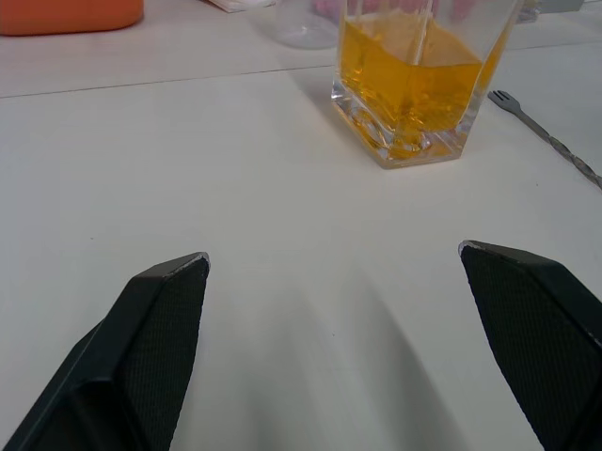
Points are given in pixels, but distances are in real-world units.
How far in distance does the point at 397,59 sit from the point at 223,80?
155 mm

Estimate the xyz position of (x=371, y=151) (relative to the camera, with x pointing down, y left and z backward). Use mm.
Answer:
(-43, -42, -225)

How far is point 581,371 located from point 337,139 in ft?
0.63

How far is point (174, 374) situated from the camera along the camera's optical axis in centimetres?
7.4

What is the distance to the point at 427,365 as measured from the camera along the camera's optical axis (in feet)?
0.42

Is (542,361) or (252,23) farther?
(252,23)

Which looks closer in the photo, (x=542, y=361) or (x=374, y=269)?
(x=542, y=361)

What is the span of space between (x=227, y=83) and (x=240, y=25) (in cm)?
14.8

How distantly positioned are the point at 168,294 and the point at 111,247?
10.0 cm

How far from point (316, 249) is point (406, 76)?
97mm

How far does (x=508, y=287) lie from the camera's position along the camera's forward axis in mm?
80

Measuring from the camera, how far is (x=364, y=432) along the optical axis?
0.11 metres

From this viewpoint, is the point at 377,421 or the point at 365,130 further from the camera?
the point at 365,130

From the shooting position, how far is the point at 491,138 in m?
0.24

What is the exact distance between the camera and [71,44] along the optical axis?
13.23 inches

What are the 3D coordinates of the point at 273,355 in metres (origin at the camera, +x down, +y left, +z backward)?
(0.046, 0.009, -0.128)

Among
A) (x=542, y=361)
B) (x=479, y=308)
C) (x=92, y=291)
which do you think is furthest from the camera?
(x=92, y=291)

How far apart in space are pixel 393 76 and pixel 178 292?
0.530 ft

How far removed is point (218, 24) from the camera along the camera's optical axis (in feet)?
1.30

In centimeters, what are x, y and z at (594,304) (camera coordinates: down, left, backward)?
(1.5, -5.2, -6.4)

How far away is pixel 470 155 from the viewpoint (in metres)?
0.23

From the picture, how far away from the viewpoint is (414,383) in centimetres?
12.2

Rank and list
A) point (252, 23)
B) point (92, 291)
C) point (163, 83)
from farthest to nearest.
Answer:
point (252, 23)
point (163, 83)
point (92, 291)
